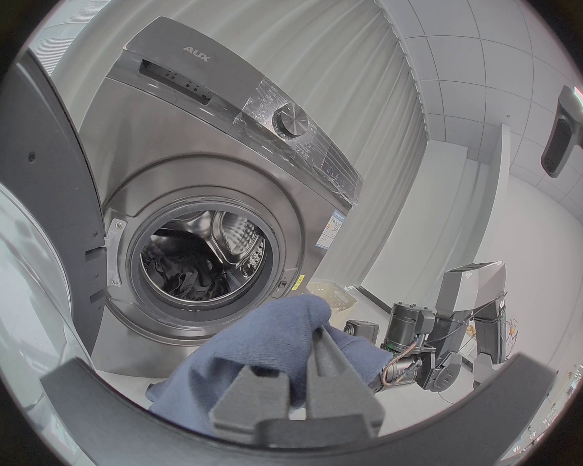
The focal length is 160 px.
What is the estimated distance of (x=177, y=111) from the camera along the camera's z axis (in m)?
0.161

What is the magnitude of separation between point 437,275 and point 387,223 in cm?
100.4

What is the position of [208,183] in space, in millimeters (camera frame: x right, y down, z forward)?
(-135, -81, 241)

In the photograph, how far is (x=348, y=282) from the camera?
6.901ft

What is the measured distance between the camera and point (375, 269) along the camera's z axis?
7.420 ft

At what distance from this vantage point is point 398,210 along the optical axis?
2109 mm

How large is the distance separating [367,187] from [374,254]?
1.189 meters

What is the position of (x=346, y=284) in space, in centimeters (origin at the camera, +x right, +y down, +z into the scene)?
(75.6, 70.7, 209.7)

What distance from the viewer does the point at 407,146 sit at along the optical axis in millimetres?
1576

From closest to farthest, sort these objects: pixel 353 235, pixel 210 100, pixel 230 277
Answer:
pixel 210 100 → pixel 230 277 → pixel 353 235

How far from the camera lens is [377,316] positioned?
5.602 feet

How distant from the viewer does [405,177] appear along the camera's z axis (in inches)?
71.93

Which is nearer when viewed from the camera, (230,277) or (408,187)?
(230,277)

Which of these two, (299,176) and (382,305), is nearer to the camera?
(299,176)

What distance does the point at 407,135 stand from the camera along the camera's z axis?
1.482 m

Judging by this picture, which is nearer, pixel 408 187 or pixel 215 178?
pixel 215 178

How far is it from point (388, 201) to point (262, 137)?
2.011 meters

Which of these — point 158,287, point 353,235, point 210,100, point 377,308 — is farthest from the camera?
point 377,308

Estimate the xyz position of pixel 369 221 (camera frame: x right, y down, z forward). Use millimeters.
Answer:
(889, -133, 1714)

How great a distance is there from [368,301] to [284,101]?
8.070 feet

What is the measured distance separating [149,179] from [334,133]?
109.7cm

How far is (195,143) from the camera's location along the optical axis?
19.7cm

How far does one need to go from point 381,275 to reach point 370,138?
1.885 metres
